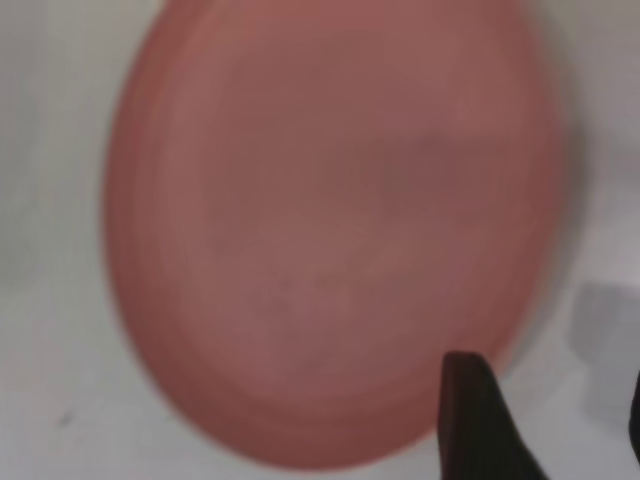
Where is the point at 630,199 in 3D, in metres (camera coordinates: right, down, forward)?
(0.091, -0.013, 0.177)

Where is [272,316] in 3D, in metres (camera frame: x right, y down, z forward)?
(-0.017, 0.029, 0.249)

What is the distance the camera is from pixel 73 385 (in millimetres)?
326

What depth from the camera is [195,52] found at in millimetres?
273

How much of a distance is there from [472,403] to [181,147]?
21.1 centimetres

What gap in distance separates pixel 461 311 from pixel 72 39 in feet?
0.838

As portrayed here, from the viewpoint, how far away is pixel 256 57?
0.254m

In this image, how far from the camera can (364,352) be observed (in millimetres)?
225

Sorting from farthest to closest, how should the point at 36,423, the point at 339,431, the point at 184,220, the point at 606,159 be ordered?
the point at 36,423 > the point at 184,220 > the point at 339,431 > the point at 606,159

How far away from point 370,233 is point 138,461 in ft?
0.553

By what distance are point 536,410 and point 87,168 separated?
0.246m

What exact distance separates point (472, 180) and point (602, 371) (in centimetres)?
7.0

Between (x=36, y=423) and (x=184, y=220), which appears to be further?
(x=36, y=423)

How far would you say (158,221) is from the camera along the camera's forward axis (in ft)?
0.940

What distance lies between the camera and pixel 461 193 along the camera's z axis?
204mm

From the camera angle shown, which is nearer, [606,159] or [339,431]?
[606,159]

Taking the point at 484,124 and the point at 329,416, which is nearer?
the point at 484,124

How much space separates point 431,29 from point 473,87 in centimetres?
2.6

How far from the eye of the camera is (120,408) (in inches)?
11.99

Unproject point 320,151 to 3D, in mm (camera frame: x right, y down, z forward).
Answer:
(2, -36, 236)

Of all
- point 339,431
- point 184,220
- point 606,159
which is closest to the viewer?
point 606,159

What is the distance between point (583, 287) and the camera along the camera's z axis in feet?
0.605

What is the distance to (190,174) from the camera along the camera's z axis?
10.85 inches
